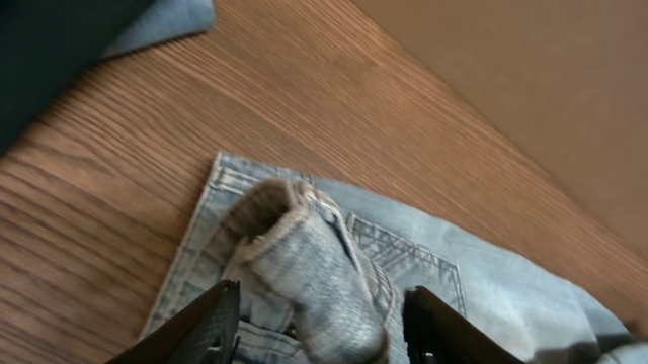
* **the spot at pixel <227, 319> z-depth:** 8.6 centimetres
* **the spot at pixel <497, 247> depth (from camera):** 29.0 centimetres
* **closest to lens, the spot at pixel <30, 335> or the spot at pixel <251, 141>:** the spot at pixel <30, 335>
